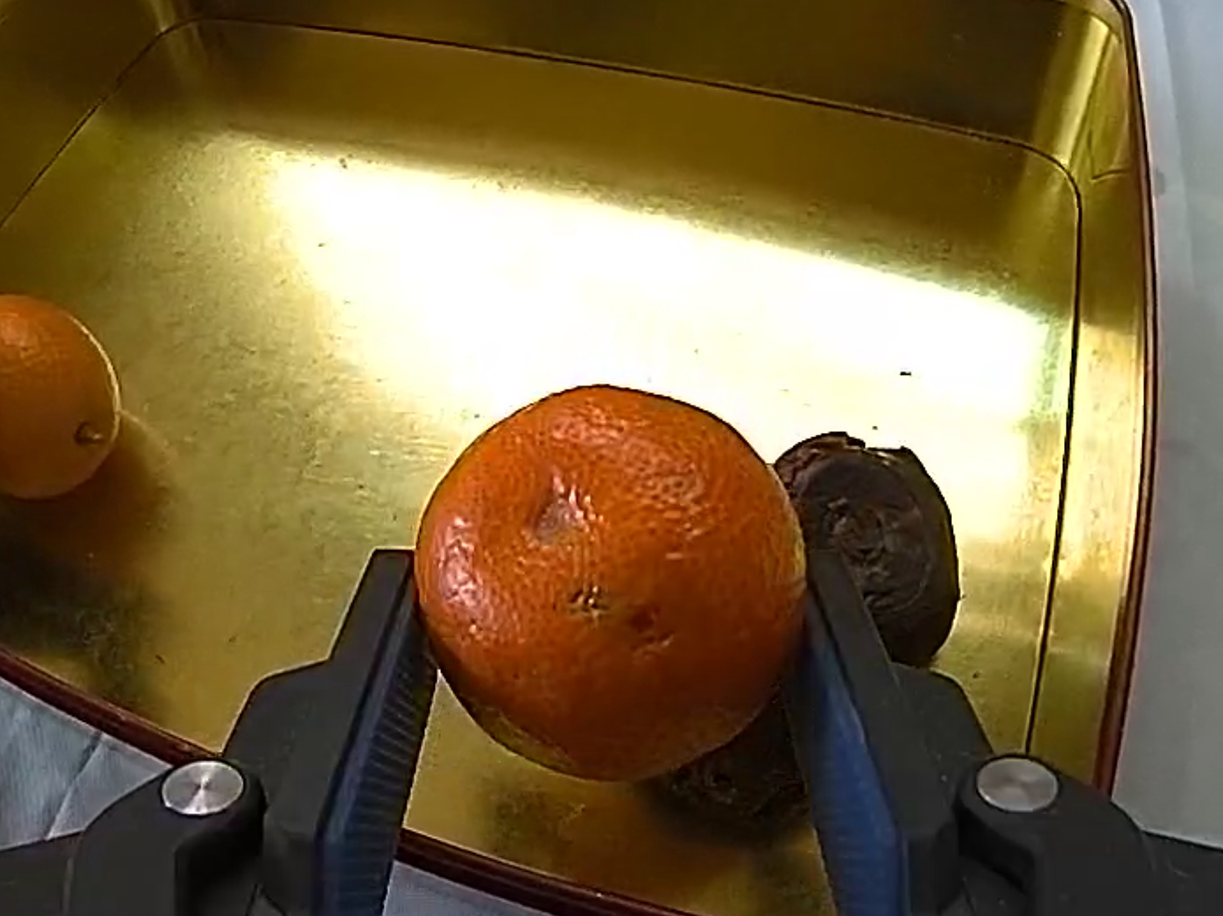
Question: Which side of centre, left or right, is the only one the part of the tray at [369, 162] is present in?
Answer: Left.

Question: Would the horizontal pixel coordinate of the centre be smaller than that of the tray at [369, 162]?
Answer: No.

